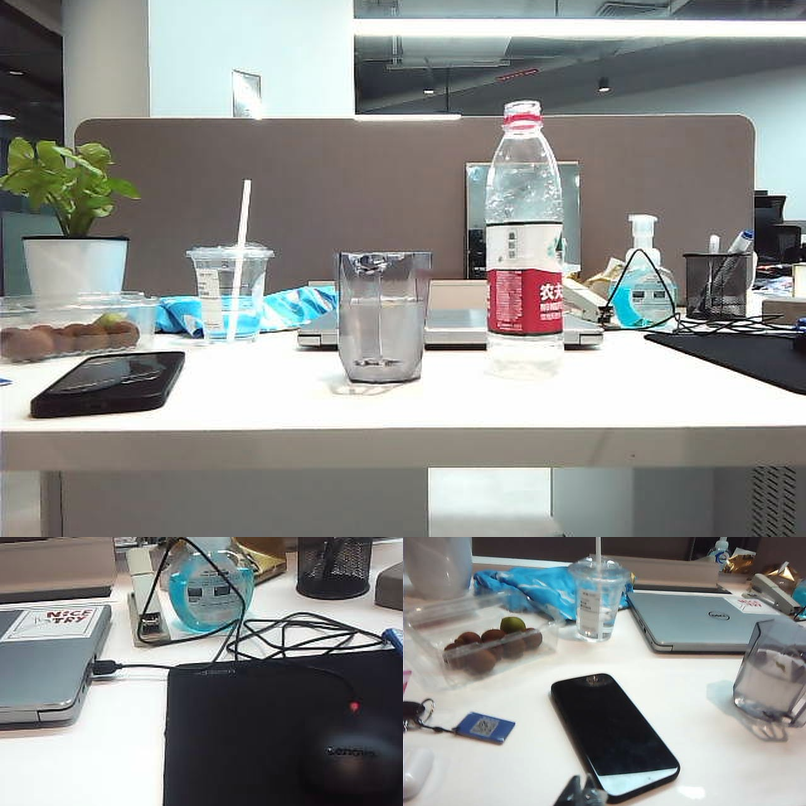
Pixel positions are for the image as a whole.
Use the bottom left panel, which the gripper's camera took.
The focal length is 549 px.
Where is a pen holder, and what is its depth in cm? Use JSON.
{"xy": [338, 544], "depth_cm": 59.4}
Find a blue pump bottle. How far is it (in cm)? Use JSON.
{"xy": [209, 581], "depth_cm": 53.9}
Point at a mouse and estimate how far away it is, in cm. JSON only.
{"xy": [353, 753], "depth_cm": 31.9}
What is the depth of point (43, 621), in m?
0.577
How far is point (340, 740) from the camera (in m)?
0.331
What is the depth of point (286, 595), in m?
0.644
